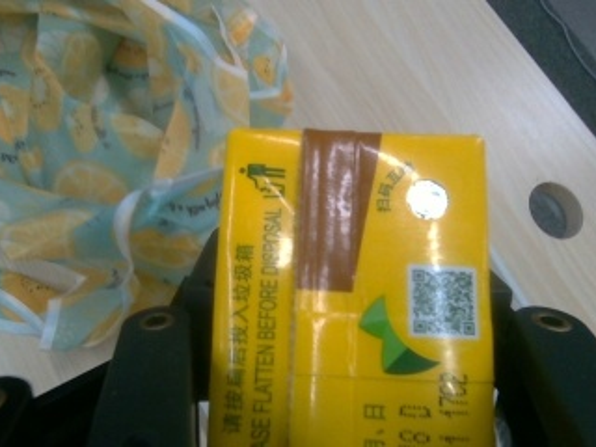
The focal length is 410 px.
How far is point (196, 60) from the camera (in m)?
0.243
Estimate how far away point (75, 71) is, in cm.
26.4
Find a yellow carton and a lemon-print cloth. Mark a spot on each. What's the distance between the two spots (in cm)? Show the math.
Yellow carton: pixel (352, 360), depth ≈ 7.2 cm
Lemon-print cloth: pixel (71, 101), depth ≈ 22.6 cm
Difference across the image ≈ 16.3 cm
Depth difference = 22.6 - 7.2 = 15.4 cm
Distance = √(difference across the image² + depth difference²) = √(16.3² + 15.4²) = 22.4 cm
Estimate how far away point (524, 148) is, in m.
0.350
